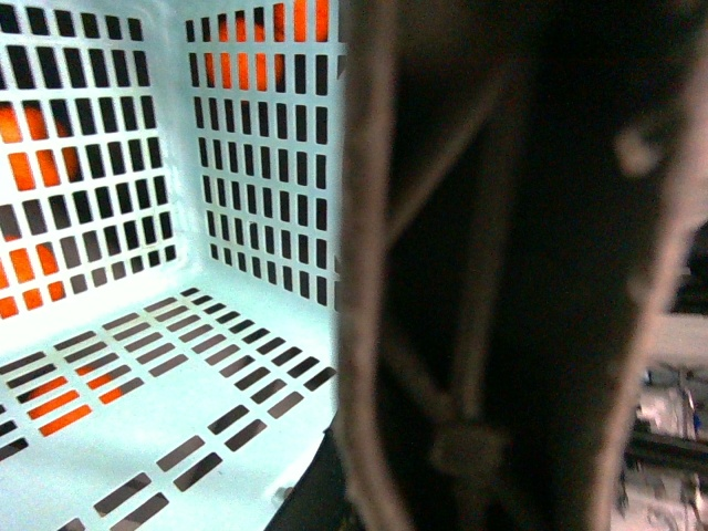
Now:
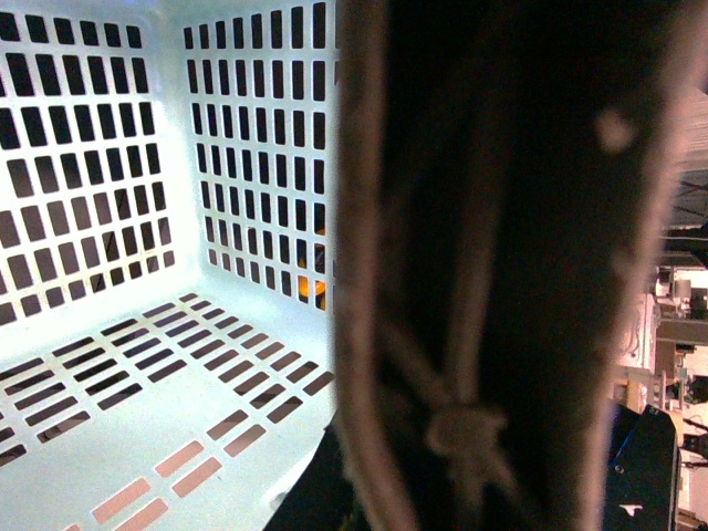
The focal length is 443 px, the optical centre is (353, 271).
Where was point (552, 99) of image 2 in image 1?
on the gripper
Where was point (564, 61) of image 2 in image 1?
on the gripper
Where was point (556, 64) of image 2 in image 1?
on the gripper
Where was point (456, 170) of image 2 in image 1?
on the gripper
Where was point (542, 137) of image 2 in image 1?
on the gripper
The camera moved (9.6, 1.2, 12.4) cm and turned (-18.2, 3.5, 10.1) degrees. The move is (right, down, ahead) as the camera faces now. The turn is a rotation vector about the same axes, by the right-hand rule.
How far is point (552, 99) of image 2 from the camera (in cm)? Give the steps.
Same point in image 1: it moves with the camera, so can't triangulate
Depth by eye: about 3.5 cm
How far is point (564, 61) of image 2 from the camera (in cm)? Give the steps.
Same point in image 1: it moves with the camera, so can't triangulate
Depth by eye: about 3.4 cm
